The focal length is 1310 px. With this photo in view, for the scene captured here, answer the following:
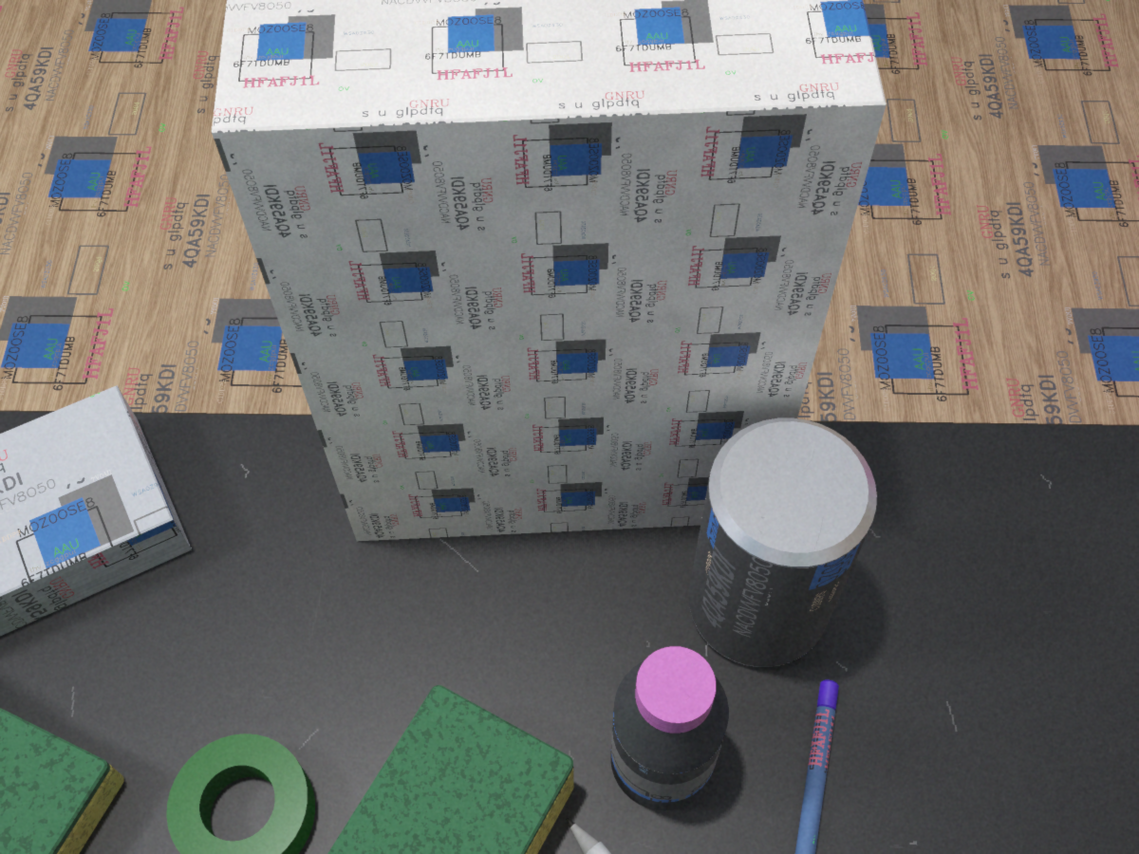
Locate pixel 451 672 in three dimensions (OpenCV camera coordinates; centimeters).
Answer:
(-5.4, 11.3, 60.6)

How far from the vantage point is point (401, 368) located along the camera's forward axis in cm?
50.6

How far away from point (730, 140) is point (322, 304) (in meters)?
0.158

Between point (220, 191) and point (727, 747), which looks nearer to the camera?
point (727, 747)

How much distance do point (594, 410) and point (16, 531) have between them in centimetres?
27.8

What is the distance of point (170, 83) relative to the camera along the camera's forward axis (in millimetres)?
1910

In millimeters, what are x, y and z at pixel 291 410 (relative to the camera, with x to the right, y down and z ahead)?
(-345, -21, 1633)

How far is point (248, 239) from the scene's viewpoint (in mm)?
1767

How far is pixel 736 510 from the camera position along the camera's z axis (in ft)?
1.673

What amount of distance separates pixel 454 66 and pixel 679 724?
251mm

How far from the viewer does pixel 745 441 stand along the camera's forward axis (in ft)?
1.723

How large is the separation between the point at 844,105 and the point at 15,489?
1.400 feet

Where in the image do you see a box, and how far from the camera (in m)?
[545,239], 0.440 m

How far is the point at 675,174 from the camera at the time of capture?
41.5 cm

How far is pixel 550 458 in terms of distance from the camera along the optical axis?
57.4cm

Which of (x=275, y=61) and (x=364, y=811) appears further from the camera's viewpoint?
(x=364, y=811)

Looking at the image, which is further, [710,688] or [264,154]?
[710,688]

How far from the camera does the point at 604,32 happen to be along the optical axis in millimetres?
407
